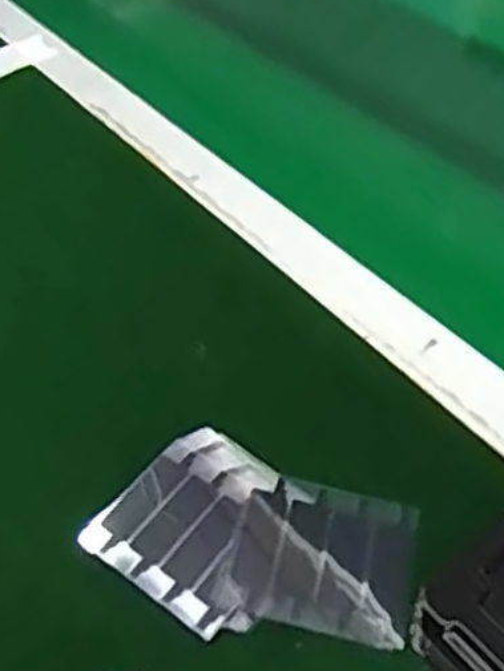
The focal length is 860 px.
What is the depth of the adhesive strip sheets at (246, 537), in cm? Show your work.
Opposite edges: (89, 520), (405, 647)
Real span ≈ 16.6 cm
Apparent span = √((405 - 89)² + (647 - 520)²) = 341 px
Distance = focal length · real span / apparent span = 860 · 16.6 / 341 = 41.9 cm
